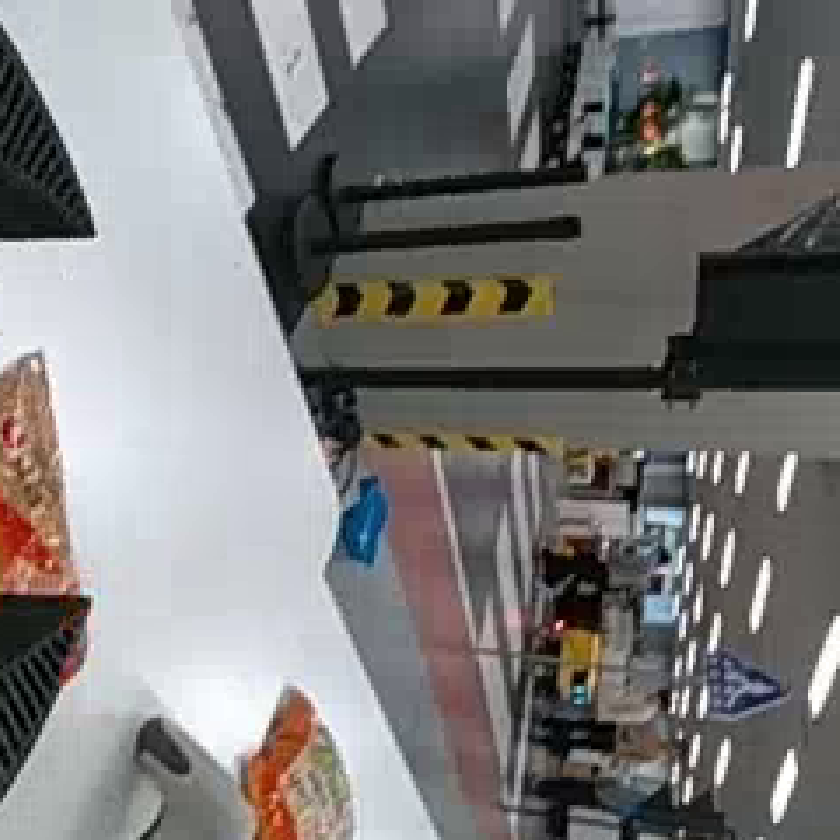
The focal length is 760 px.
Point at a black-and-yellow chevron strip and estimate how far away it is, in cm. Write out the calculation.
Pixel: (463, 299)
Edge pixels: (316, 305), (554, 296)
Size in pixels = √((554 - 316)² + (305 - 296)²) = 238 px
Real size ≈ 79.2 cm
Distance = focal length × real size / size in pixels = 760 × 79.2 / 238 = 252.9 cm
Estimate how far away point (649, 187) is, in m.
2.736
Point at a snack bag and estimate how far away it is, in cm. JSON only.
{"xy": [299, 792], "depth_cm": 64.7}
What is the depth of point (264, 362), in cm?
64.6
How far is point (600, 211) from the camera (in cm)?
270.2
